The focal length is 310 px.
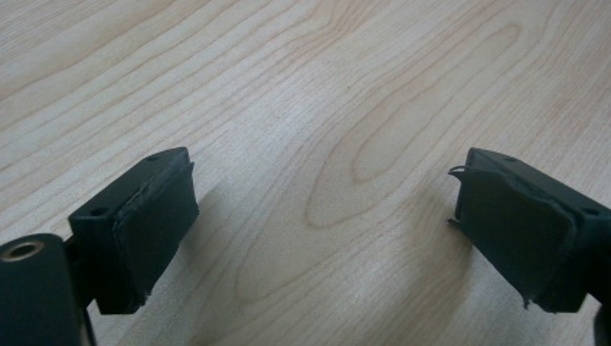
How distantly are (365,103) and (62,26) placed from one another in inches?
5.21

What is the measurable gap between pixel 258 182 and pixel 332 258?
0.114ft

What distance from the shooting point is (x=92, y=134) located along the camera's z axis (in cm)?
11.3

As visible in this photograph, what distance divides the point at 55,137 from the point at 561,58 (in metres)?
0.200

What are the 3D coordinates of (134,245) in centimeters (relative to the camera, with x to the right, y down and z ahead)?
(-3.5, 1.5, 6.4)

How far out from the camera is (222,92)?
120 mm

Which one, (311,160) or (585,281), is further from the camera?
(311,160)

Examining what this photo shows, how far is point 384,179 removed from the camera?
0.106 meters

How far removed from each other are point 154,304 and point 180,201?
1.36 inches

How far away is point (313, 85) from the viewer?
12.1 cm

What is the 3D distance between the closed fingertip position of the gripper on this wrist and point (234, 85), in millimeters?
53

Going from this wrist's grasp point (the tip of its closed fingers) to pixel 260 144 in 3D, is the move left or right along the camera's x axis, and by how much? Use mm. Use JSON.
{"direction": "left", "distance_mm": 26}

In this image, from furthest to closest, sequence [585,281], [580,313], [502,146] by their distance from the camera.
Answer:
1. [502,146]
2. [580,313]
3. [585,281]

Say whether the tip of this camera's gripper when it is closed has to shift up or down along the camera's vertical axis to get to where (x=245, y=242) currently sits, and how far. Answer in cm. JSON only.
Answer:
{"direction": "down", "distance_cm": 2.0}

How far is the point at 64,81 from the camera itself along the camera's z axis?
122 mm

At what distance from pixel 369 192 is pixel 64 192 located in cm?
10.3

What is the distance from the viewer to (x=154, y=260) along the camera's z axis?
0.071 m

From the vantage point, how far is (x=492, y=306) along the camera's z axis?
0.299 feet

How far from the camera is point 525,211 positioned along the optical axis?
6.7cm

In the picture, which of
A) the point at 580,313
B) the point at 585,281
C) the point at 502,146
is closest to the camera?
the point at 585,281

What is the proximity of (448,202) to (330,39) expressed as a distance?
0.264 feet

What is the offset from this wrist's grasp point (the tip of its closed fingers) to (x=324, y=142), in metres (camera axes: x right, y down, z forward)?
(-0.003, -0.013, 0.000)

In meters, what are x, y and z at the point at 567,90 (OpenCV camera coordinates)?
(0.103, -0.033, 0.122)

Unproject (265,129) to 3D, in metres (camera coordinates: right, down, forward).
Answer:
(-0.014, -0.016, 0.114)

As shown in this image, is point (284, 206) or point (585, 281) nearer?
point (585, 281)

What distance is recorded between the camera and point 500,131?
114 millimetres

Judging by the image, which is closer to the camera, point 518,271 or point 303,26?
point 518,271
